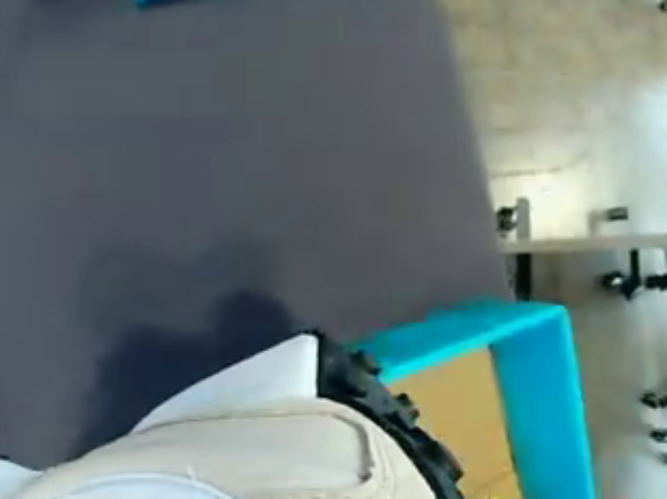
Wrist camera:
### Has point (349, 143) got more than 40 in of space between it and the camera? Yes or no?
no

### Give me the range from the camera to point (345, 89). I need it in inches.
It's about 17.5 in away.

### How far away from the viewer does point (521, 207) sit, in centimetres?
Somewhere near 128.3 cm.

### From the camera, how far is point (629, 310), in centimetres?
It's roughly 145.0 cm from the lens.

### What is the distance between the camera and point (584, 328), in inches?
55.0 in or so.

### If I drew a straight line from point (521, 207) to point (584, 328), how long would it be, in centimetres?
About 52.2 cm, straight-line.

